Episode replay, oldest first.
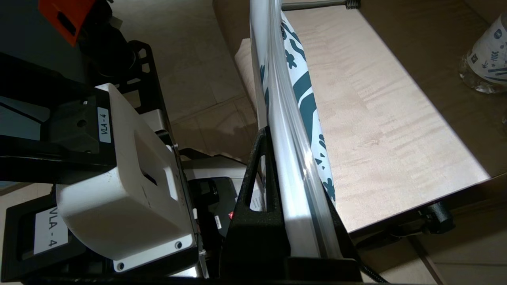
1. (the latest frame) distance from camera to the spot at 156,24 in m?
1.592
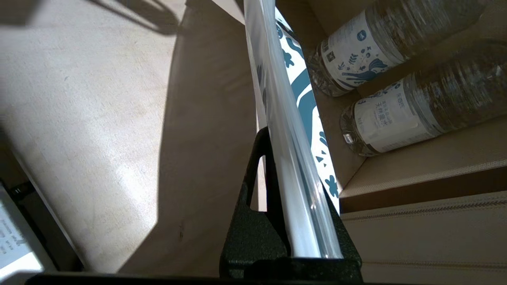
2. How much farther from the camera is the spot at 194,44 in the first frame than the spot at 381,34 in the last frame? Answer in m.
1.232
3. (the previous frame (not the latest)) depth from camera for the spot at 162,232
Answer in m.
0.362
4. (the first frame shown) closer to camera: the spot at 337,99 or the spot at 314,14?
spot at 337,99
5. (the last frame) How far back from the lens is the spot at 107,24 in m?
0.172
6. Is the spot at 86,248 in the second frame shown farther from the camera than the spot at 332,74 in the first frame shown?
no
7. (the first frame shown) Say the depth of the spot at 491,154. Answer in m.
0.294
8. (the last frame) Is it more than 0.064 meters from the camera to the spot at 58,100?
yes
